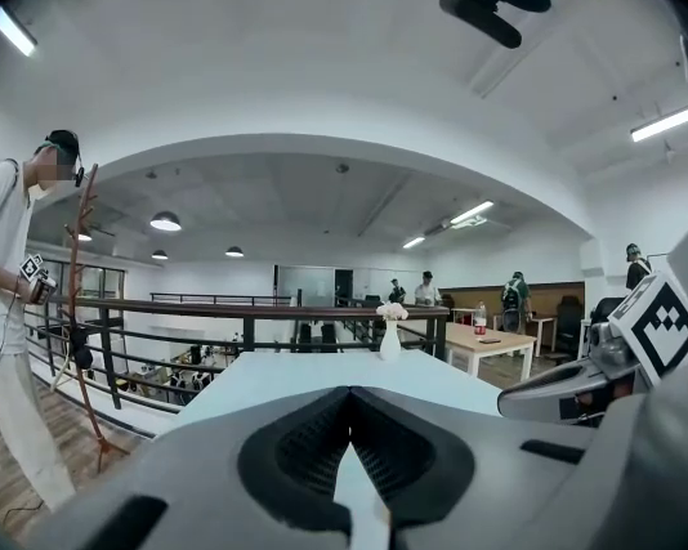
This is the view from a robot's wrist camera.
Which is farther out, point <501, 380> or point <222, 146>?
point <501, 380>

What's the z-distance of point <389, 133> from the camera?
1.29 m

Depth ordering question: point <249, 147> in front of point <326, 241> relative to the camera?
yes

Given point <289, 309> and point <406, 174>, return the one closer to the camera.
point <289, 309>

How far is point <501, 380> to point <222, 146>?
4.04 m

